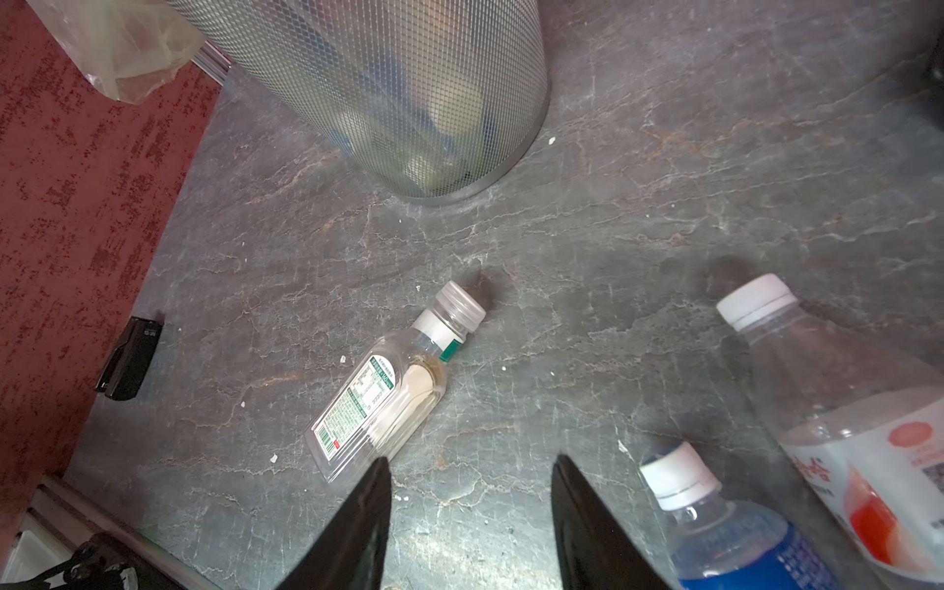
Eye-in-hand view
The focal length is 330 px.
Suppose wrapping paper unrolled sideways across the frame reached the blue-labelled bottle seen at <730, 531> first and the green-labelled bottle seen at <389, 398> second. Which edge, right or left, did it start at?
Options: right | left
right

In a left-right flipped copy of this picture, which side would the blue-labelled bottle seen at <730, 531> be on relative to the green-labelled bottle seen at <389, 398>, right or left?
Options: left | right
left

If a depth cutoff kept only the closer of the blue-labelled bottle seen at <730, 531> and the green-labelled bottle seen at <389, 398>, would the blue-labelled bottle seen at <730, 531> be kept?
Options: yes | no
yes

After rotating the image 180 degrees, would the blue-labelled bottle seen at <730, 531> be shown lower than the green-labelled bottle seen at <389, 398>?
Options: no | yes
no

Consider two claims. First: the blue-labelled bottle seen at <730, 531> is farther from the lens than the green-labelled bottle seen at <389, 398>. Second: the green-labelled bottle seen at <389, 398> is farther from the lens than the blue-labelled bottle seen at <730, 531>. Which one is correct, the first claim or the second claim?
Options: the first claim | the second claim
the second claim

